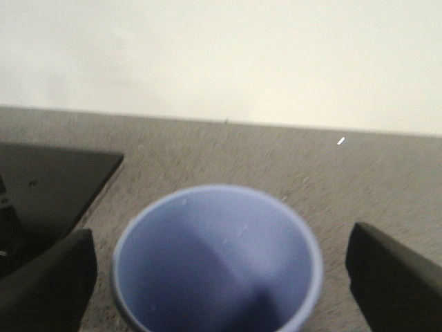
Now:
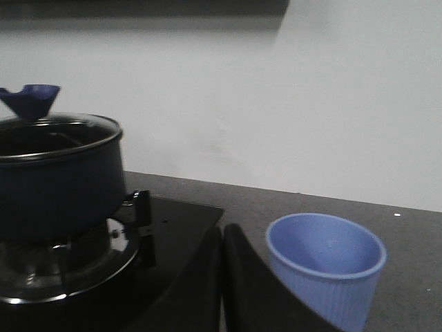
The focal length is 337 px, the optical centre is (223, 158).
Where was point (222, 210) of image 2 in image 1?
[121, 158]
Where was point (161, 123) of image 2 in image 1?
[29, 35]
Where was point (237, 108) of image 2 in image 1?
[133, 9]
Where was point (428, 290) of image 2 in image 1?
hidden
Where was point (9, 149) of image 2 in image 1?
out of view
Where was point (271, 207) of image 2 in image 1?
[189, 144]
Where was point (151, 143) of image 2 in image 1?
[23, 65]
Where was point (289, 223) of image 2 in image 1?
[173, 206]
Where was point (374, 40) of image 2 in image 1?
out of view
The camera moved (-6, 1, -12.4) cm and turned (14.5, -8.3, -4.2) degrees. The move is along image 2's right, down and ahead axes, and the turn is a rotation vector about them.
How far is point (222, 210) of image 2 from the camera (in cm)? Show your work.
In image 1: (121, 158)
Lens distortion: small
Without the rotation = (121, 158) rotated by (-14.5, 8.3, 4.2) degrees = (168, 238)
Parallax in x = 168 - 222 = -54 px
Pixels from centre = 168 - 223 = -55 px
Depth = (focal length × move right - pixels from centre × move ahead) / parallax = (337 × (-6) - (-55) × (-12.4)) / (-54) = (-2022 - 682) / (-54) = -2704 / (-54) = 50.1 cm
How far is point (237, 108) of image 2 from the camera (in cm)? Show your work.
In image 1: (133, 9)
Lens distortion: small
Without the rotation = (133, 9) rotated by (-14.5, 8.3, 4.2) degrees = (196, 101)
Parallax in x = 196 - 237 = -41 px
Pixels from centre = 196 - 223 = -27 px
Depth = (focal length × move right - pixels from centre × move ahead) / parallax = (337 × (-6) - (-27) × (-12.4)) / (-41) = (-2022 - 334.8) / (-41) = -2356.8 / (-41) = 57.5 cm
